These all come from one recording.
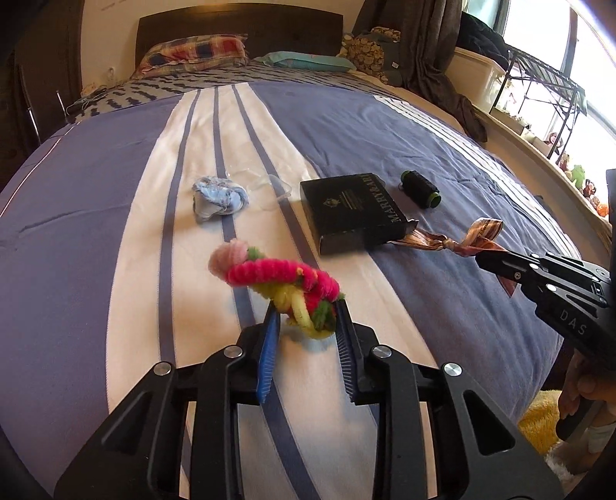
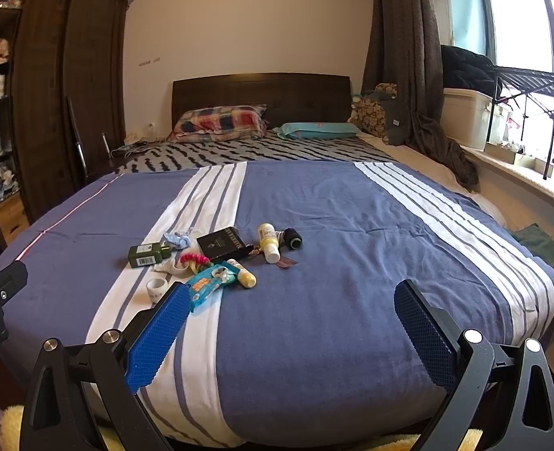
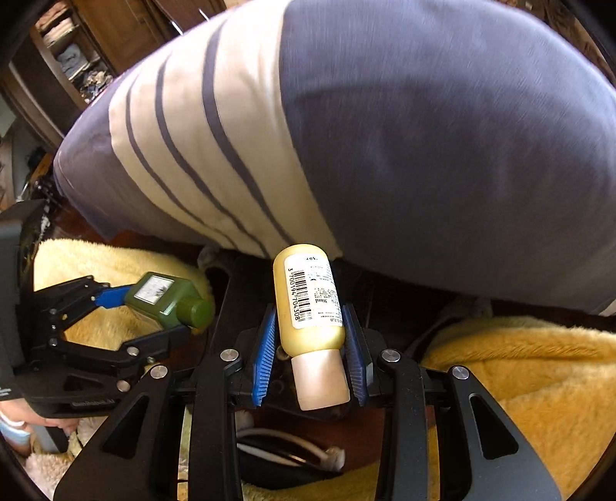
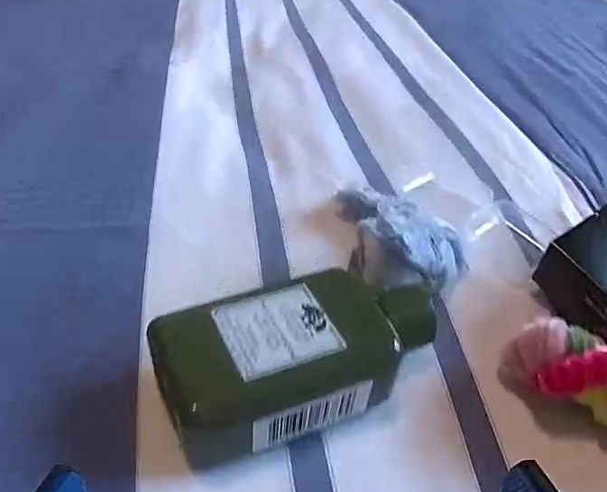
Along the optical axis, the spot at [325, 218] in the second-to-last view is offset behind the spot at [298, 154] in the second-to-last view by 5.7 cm.
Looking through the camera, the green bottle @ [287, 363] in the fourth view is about 13.6 cm away.
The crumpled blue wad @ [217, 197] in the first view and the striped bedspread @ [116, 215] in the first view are 11.6 cm apart.
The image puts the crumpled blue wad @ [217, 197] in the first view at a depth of 16.9 cm.
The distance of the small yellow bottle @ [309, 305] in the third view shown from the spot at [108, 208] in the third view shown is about 37.2 cm.
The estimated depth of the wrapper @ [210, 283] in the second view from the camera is 32.4 cm.
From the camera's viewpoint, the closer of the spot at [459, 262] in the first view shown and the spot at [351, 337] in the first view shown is the spot at [351, 337] in the first view shown.
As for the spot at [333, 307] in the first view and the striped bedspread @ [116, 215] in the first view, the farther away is the striped bedspread @ [116, 215] in the first view.
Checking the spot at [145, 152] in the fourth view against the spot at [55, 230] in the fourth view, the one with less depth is the spot at [55, 230] in the fourth view.
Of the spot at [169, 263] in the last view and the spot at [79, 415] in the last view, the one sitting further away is the spot at [169, 263] in the last view.
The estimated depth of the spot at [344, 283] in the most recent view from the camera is 16.0 cm.
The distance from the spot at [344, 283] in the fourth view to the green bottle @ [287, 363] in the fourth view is 3.5 cm.
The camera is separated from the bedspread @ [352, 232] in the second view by 49.6 cm.
